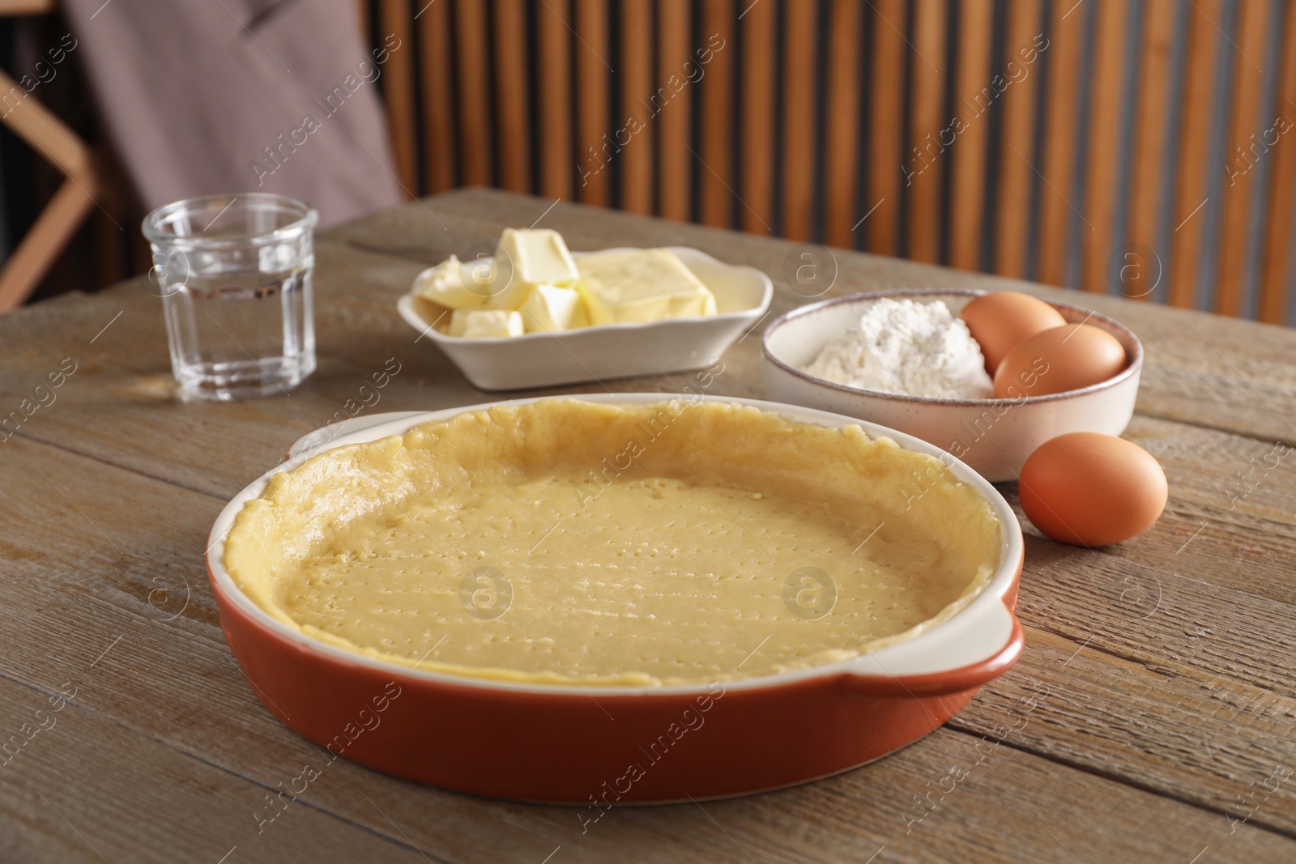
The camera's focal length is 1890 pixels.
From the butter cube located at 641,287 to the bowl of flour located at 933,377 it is 0.152 metres.
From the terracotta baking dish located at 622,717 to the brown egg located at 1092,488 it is 0.230 metres.
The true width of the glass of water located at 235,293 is 0.068 metres.
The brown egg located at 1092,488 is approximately 0.042 metres in width.
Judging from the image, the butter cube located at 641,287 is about 0.062 metres long.
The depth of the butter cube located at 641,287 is 0.868 metres.
